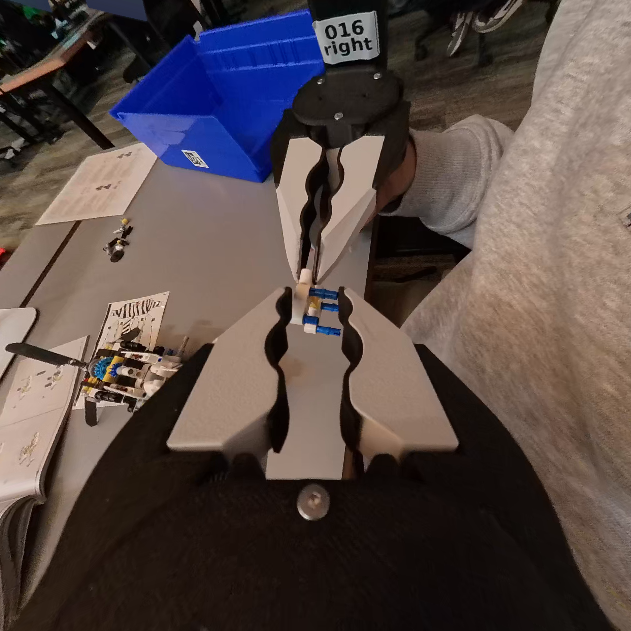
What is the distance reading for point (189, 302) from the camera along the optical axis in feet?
1.12

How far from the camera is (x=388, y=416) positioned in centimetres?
7.0

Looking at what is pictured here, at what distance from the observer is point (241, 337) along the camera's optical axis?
3.83 inches

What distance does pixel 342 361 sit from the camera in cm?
24.4

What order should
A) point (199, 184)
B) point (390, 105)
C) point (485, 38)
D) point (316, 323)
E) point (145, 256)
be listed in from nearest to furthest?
point (316, 323) < point (390, 105) < point (145, 256) < point (199, 184) < point (485, 38)

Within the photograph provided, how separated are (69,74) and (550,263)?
20.185 feet

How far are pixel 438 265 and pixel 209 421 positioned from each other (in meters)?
0.92

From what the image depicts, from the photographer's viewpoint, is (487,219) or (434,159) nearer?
(487,219)

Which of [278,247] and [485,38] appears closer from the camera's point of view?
[278,247]

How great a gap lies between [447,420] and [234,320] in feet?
0.88

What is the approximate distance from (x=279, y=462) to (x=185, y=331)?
189 mm

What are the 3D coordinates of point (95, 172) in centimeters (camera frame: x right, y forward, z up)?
(-48.9, 61.1, 31.6)

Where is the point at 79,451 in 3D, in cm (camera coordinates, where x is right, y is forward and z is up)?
(-25.4, 29.4, -14.7)

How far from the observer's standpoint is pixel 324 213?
20.7 cm

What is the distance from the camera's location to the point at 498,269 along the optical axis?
0.16 metres

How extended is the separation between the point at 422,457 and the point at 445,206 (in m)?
0.27

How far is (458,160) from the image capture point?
0.25 meters

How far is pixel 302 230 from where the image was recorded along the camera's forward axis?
15.9 centimetres

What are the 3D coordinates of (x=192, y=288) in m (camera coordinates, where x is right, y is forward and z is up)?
(-0.157, 0.349, 0.034)

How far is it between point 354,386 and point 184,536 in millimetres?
50

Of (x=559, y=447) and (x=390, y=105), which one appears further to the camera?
(x=390, y=105)

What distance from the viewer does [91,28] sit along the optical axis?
1.59m

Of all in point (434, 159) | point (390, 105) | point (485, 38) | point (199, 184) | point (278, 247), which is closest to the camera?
point (390, 105)
